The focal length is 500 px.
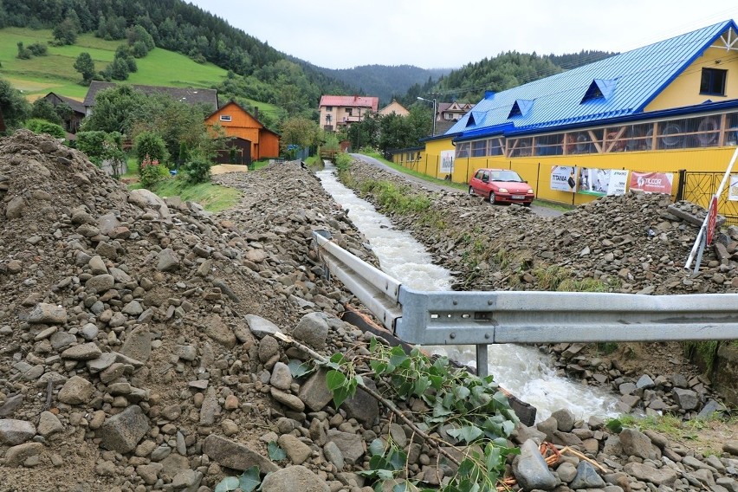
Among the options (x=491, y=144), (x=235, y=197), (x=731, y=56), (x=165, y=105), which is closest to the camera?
(x=235, y=197)

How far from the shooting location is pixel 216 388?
11.0ft

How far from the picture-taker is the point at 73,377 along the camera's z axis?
119 inches

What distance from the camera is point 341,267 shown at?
250 inches

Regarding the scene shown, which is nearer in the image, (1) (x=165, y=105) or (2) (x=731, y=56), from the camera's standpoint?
(2) (x=731, y=56)

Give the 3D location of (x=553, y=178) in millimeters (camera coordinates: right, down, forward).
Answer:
(9989, -3673, 27141)

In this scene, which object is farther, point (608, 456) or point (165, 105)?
point (165, 105)

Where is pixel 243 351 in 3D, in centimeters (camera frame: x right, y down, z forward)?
(-91, 77, 366)

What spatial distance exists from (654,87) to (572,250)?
64.9 feet

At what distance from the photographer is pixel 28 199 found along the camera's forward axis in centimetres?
432

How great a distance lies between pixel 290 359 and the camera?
377cm

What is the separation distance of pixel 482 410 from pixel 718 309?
2839 mm

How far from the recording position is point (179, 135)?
39281 millimetres

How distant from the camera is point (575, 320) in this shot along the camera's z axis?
14.3ft

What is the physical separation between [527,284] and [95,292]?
10.4 meters

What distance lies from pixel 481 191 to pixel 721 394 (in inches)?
683

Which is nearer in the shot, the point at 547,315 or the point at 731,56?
the point at 547,315

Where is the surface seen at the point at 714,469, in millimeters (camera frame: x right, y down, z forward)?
(2567, 1665, 3736)

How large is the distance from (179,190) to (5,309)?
2061 cm

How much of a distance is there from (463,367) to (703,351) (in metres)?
5.82

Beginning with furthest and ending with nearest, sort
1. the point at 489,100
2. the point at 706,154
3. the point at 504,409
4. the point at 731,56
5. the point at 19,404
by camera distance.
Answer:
the point at 489,100
the point at 731,56
the point at 706,154
the point at 504,409
the point at 19,404

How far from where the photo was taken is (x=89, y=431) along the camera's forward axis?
2893 millimetres

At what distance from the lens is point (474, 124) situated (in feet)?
147
